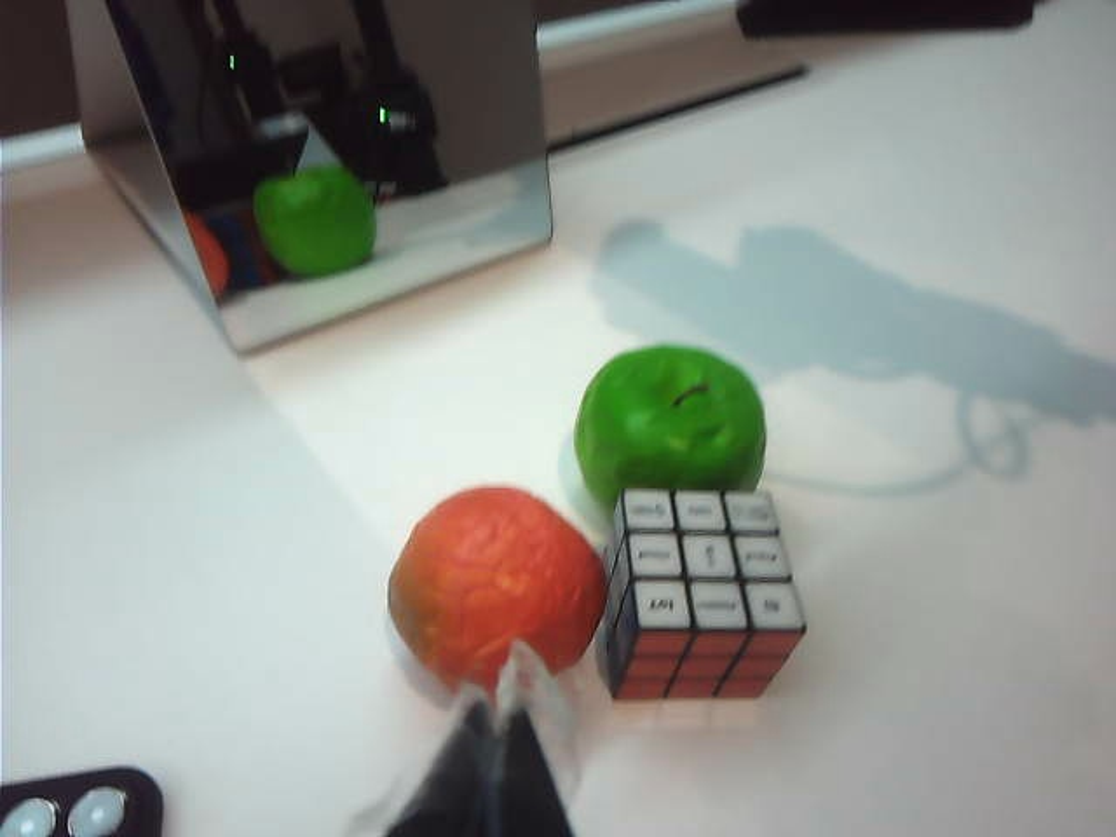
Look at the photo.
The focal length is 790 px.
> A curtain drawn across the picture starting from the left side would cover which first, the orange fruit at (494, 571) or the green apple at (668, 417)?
The orange fruit
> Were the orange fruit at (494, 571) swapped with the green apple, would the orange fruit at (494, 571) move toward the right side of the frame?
Yes
